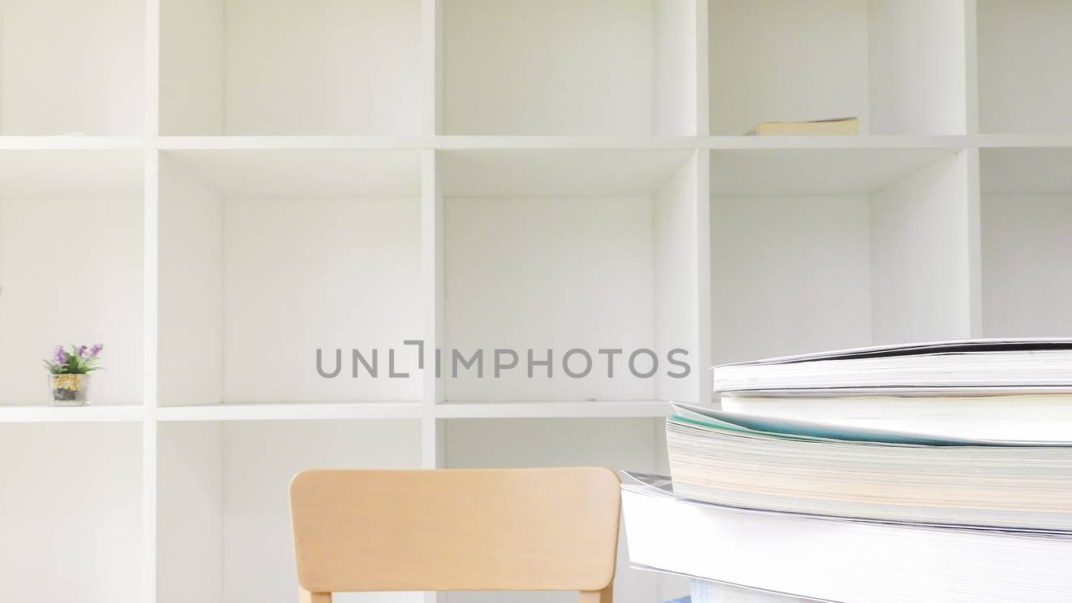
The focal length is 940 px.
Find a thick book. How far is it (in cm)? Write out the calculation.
Position in the image: (810, 128)
Edge pixels: (745, 133), (861, 125)
Span in pixels = √((861 - 745)² + (133 - 125)²) = 116 px
Physical span ≈ 16.0 cm
Depth = focal length × physical span / span in pixels = 940 × 16.0 / 116 = 129.7 cm
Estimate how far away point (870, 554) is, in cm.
43.1
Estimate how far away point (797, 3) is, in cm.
158.1
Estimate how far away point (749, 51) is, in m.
1.58
